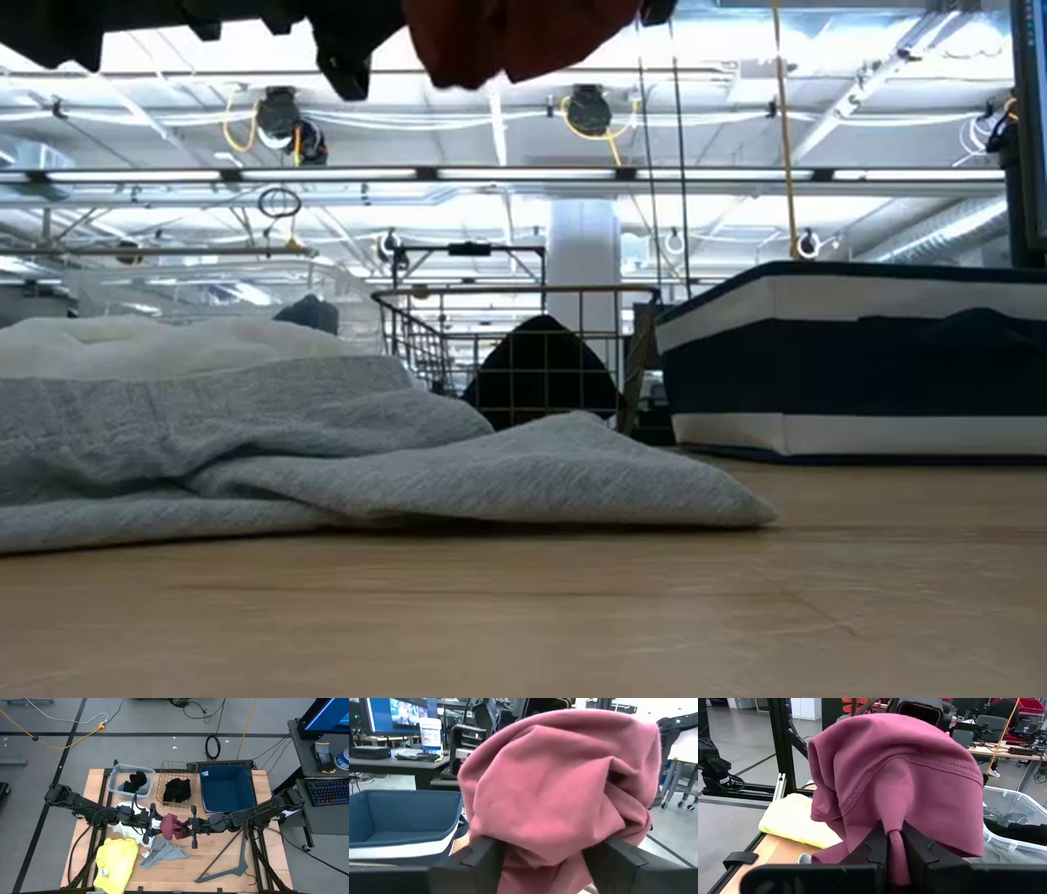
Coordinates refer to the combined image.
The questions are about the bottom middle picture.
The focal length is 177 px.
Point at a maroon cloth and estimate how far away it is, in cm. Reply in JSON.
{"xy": [539, 845], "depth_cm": 7.4}
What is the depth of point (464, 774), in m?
0.090
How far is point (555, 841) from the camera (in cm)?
7.2
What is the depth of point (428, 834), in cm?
53.3
